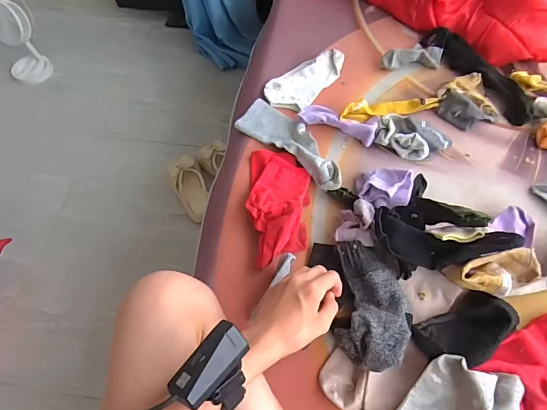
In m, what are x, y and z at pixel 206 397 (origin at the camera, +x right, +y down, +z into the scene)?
(-0.055, 0.157, 0.317)

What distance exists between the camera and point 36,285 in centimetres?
108.9

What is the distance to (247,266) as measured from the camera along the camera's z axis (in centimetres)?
56.7

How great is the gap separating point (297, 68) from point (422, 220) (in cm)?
39.4

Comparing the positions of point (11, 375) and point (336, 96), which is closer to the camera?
point (336, 96)

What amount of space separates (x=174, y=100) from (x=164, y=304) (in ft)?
3.804

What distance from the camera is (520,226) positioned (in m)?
0.559

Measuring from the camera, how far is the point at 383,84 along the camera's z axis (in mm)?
736

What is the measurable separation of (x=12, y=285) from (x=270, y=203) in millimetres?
904

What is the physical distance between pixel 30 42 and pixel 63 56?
0.113 m

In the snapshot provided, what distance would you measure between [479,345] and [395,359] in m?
0.114

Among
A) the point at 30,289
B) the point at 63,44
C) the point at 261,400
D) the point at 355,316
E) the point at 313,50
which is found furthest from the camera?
the point at 63,44

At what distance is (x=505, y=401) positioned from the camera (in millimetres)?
420

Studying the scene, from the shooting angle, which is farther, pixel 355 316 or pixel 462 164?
pixel 462 164

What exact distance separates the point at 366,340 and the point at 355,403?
0.077m

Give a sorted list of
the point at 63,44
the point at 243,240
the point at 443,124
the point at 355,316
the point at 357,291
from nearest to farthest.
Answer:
the point at 355,316, the point at 357,291, the point at 243,240, the point at 443,124, the point at 63,44

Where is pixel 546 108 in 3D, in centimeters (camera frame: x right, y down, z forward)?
(47.7, -16.8, 65.2)

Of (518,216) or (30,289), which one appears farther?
(30,289)

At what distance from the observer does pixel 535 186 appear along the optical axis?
0.605 metres

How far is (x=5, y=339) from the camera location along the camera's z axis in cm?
104.5

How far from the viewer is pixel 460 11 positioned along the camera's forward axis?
741mm

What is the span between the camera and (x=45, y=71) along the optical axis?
1.508 meters

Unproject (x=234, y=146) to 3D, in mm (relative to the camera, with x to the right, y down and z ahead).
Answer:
(-70, -106, 702)
